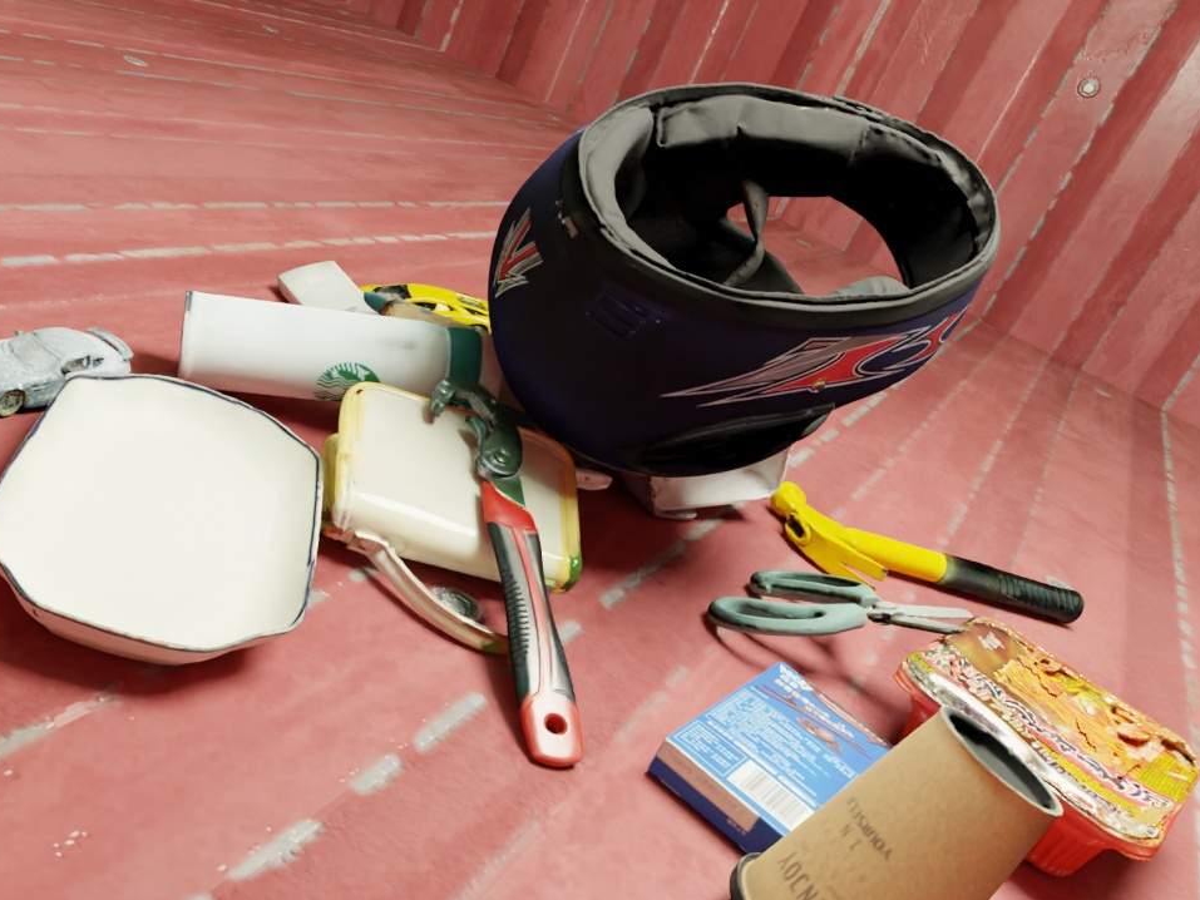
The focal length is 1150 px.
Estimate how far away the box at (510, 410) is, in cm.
91.4
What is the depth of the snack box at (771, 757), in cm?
64.7
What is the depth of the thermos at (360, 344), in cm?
81.1
